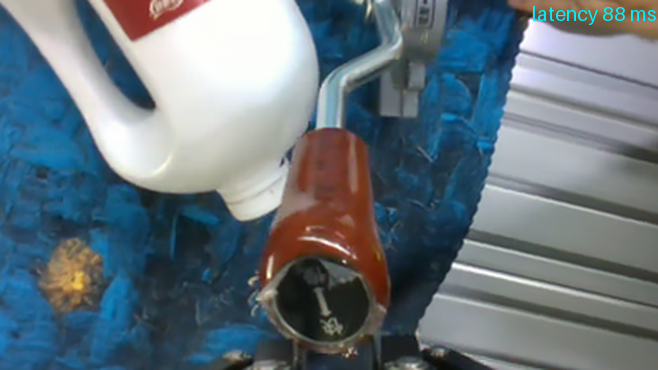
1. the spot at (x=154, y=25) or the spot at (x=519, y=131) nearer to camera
the spot at (x=154, y=25)
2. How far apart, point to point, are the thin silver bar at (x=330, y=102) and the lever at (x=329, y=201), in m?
0.120 m
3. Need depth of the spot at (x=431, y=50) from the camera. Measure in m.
0.376 m
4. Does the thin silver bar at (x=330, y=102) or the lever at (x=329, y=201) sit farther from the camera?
the thin silver bar
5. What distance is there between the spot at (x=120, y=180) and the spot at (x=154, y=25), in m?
0.161 m
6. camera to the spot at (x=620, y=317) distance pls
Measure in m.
0.516 m
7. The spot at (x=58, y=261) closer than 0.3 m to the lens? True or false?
false
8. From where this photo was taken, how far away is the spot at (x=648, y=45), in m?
0.459 m
